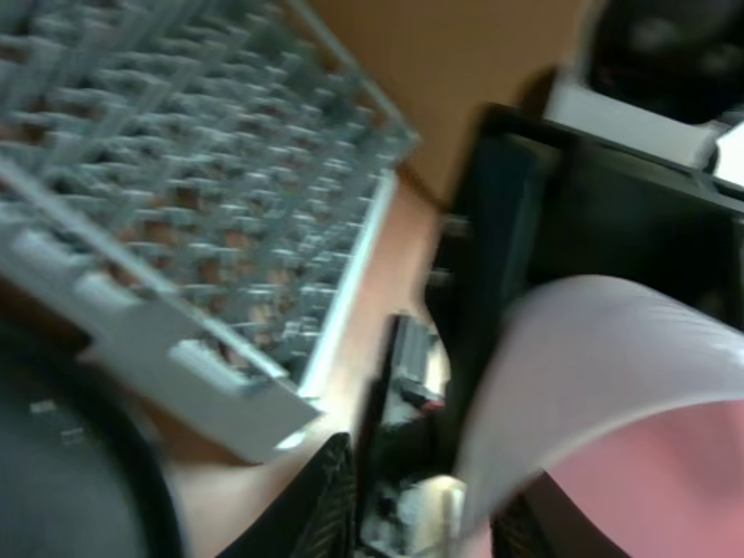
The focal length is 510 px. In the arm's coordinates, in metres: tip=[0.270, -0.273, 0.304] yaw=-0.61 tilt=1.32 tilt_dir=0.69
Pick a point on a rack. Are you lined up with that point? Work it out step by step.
Rack: at (163, 203)
Going straight down, the gripper lands at: (420, 458)
Error right in the image ≈ -0.021 m
Error up in the image ≈ 0.309 m
Image right, in the arm's axes = (cos(yaw), sin(yaw)) = (cos(-0.61), sin(-0.61)) = (0.820, -0.573)
Image up, in the arm's axes = (-sin(yaw), cos(yaw)) = (0.573, 0.820)
Move = error right × image right + error up × image up = -0.021 × (0.820, -0.573) + 0.309 × (0.573, 0.820) = (0.160, 0.265) m
Goal = tip + move = (0.270, -0.273) + (0.160, 0.265) = (0.430, -0.008) m
Distance to move = √(0.160² + 0.265²) = 0.310 m
Lined up (within 0.02 m)? 0.310 ≥ 0.02, so no
